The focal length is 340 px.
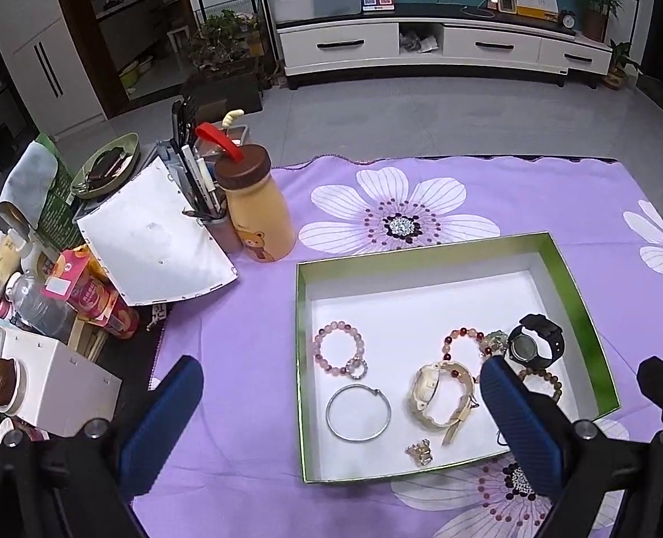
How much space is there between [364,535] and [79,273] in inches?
15.15

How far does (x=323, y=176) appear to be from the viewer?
0.51 meters

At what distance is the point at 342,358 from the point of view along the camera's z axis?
34.3cm

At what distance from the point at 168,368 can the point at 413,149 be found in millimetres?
1212

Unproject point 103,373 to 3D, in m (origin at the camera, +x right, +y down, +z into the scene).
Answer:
(-0.267, 0.123, 0.320)

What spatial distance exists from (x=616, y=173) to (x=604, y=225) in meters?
0.18

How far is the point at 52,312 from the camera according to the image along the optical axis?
0.36 meters

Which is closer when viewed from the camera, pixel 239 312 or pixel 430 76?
pixel 239 312

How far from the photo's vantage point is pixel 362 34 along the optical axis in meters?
1.39

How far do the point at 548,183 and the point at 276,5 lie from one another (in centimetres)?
153.3

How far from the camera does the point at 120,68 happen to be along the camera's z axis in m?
2.15

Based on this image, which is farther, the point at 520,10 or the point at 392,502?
the point at 520,10

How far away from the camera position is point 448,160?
510 mm

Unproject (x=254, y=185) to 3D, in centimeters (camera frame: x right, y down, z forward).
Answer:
(-8.0, -8.7, 34.2)

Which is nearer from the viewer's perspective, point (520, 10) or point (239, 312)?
point (239, 312)

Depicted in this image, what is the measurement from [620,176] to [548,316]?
391 millimetres

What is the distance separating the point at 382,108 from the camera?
1.48 m

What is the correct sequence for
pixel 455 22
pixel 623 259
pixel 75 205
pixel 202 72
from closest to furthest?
pixel 623 259
pixel 75 205
pixel 455 22
pixel 202 72

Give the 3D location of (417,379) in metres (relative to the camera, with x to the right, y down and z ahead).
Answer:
(0.077, 0.100, 0.289)

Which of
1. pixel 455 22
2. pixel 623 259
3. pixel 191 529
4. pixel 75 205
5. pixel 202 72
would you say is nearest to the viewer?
pixel 191 529

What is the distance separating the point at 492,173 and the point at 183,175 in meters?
0.46

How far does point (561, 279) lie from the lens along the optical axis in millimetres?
299

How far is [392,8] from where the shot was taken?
4.425ft
